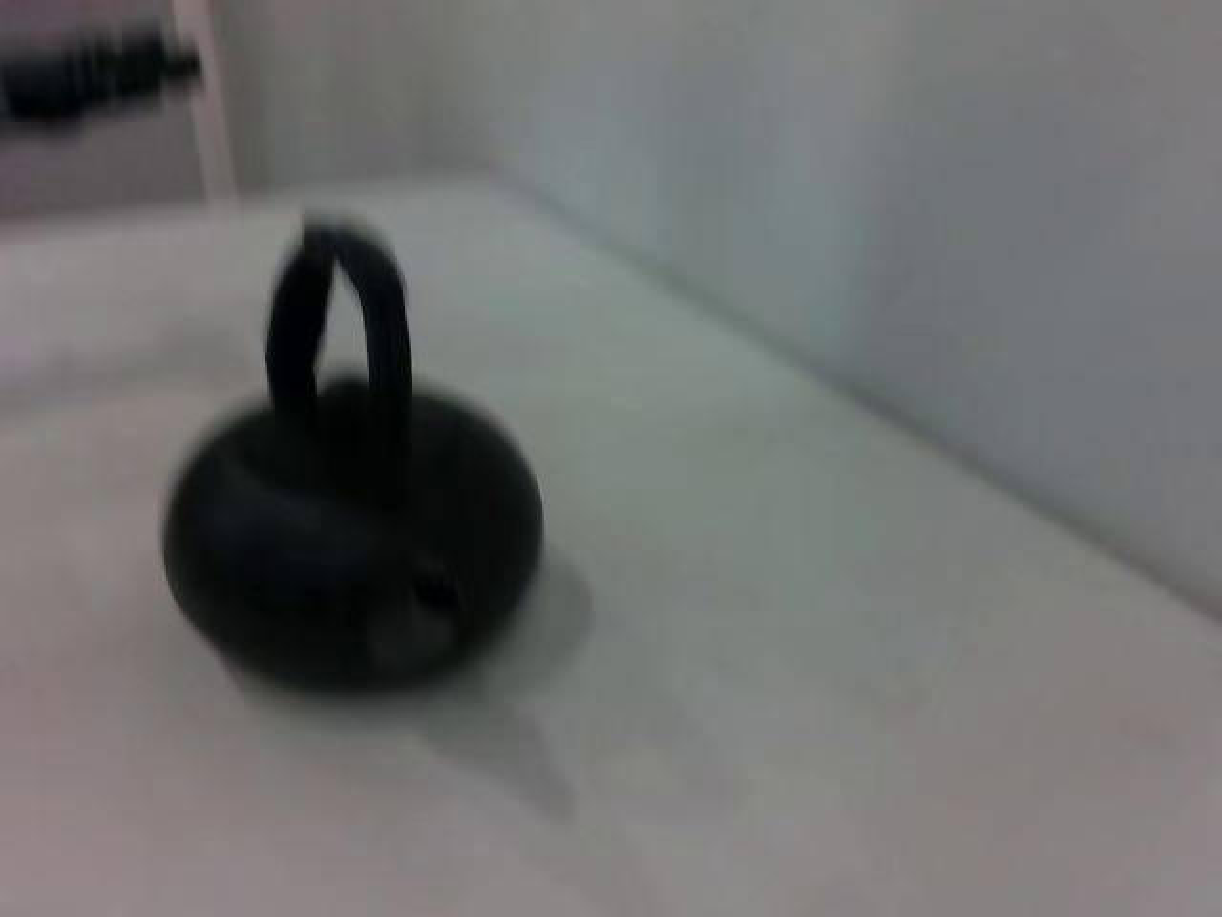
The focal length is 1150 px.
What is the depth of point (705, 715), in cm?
38.7
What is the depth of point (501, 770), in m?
0.364
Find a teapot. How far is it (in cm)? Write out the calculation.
Pixel: (354, 535)
Edge pixels: (239, 416), (538, 564)
Size in pixels = √((538 - 239)² + (564 - 416)²) = 334 px
Actual size ≈ 11.0 cm
Depth = focal length × actual size / size in pixels = 1150 × 11.0 / 334 = 37.9 cm
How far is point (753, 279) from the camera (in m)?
0.632
